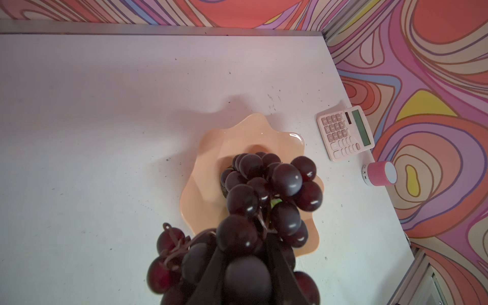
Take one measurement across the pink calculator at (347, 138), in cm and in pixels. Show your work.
Real size ~ 11.9 cm
Opposite edges: (338, 111), (353, 154)
Apparent size = sqrt((353 - 338)**2 + (154 - 111)**2) = 46 px
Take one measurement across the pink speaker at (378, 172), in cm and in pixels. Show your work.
Real size ~ 6.0 cm
Opposite edges: (378, 162), (380, 185)
Apparent size = sqrt((380 - 378)**2 + (185 - 162)**2) = 23 px
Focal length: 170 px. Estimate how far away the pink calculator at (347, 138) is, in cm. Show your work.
Distance = focal length * real size / apparent size = 170 * 11.9 / 46 = 44.0 cm
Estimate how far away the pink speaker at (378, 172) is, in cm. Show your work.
Distance = focal length * real size / apparent size = 170 * 6.0 / 23 = 44.3 cm
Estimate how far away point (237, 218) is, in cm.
8.4
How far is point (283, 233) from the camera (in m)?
0.101
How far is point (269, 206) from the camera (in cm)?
10.8
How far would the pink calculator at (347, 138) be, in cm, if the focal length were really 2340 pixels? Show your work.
Distance = focal length * real size / apparent size = 2340 * 11.9 / 46 = 605.3 cm
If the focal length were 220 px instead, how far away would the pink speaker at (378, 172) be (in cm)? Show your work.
Distance = focal length * real size / apparent size = 220 * 6.0 / 23 = 57.4 cm
